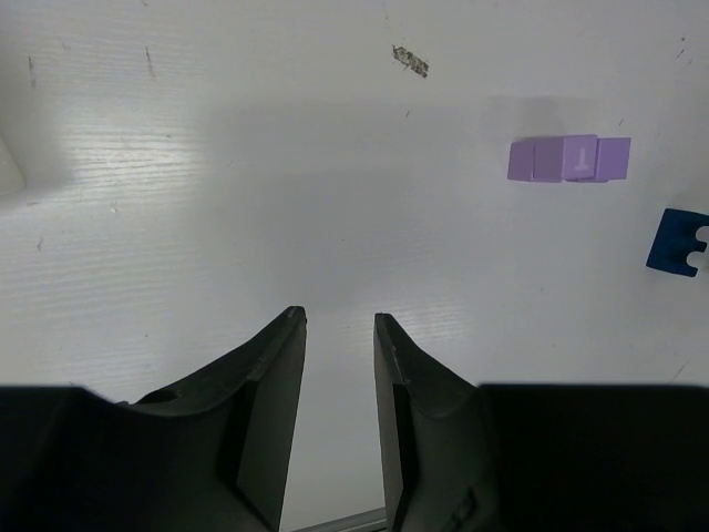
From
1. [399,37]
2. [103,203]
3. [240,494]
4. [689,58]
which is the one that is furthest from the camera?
[689,58]

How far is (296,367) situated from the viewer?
142 mm

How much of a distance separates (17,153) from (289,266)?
0.179 m

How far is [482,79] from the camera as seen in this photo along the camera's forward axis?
0.332 meters

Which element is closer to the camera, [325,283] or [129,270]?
[129,270]

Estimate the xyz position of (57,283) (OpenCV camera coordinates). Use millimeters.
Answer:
(-192, 8, 278)

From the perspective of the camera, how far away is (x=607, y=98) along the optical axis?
0.370 m

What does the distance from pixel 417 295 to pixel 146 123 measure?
232 millimetres

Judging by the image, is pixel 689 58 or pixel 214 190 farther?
pixel 689 58

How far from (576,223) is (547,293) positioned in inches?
2.68

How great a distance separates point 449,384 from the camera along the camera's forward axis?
83 mm

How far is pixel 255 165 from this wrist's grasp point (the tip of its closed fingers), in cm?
18.4

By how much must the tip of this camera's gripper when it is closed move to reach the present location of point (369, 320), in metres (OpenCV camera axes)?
(0.018, 0.024, 0.204)

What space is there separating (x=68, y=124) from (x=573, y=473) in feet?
1.030

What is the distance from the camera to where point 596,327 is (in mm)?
431

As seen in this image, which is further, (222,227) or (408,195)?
(408,195)

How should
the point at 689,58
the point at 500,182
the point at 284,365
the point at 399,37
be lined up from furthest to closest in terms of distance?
the point at 689,58
the point at 500,182
the point at 399,37
the point at 284,365

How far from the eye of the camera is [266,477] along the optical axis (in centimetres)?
9.5

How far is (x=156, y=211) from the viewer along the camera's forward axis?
0.286m

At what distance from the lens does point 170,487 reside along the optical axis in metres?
0.054

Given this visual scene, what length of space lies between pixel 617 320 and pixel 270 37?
1.348ft

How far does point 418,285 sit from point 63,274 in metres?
0.254

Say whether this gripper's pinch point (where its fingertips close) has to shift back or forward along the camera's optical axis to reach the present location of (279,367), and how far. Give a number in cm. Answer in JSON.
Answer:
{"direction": "back", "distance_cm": 4.1}

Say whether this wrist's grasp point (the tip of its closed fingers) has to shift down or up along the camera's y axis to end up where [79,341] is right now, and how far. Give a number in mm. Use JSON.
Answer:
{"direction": "down", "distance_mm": 32}

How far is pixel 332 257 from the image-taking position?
1.087 feet

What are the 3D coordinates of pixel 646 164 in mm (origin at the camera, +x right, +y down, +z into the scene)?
(271, -98, 399)

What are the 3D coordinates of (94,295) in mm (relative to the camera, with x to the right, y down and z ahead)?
(-173, 17, 287)
